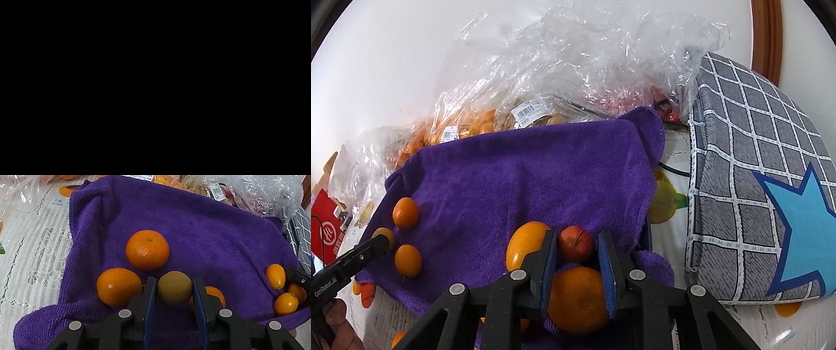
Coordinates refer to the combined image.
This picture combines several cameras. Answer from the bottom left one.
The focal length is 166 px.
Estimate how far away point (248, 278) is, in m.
0.209
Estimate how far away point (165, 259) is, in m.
0.160
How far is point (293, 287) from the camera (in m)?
0.193
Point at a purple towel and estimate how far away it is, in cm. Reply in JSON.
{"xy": [204, 225], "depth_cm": 26.2}
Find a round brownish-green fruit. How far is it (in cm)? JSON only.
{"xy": [173, 287], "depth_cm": 10.7}
